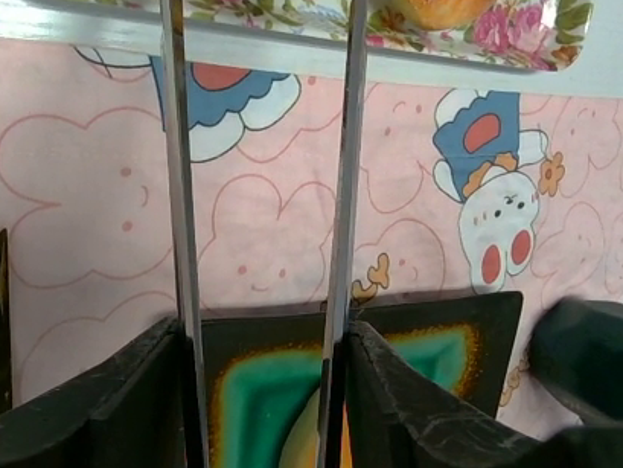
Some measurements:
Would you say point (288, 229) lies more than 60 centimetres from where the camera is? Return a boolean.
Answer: false
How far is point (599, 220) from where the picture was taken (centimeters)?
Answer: I'd say 41.5 centimetres.
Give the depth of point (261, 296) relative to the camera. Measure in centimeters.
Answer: The camera is 27.1 centimetres from point (261, 296).
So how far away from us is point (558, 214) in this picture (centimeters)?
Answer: I'd say 38.2 centimetres.
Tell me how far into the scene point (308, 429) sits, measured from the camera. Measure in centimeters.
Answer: 28.9 centimetres.
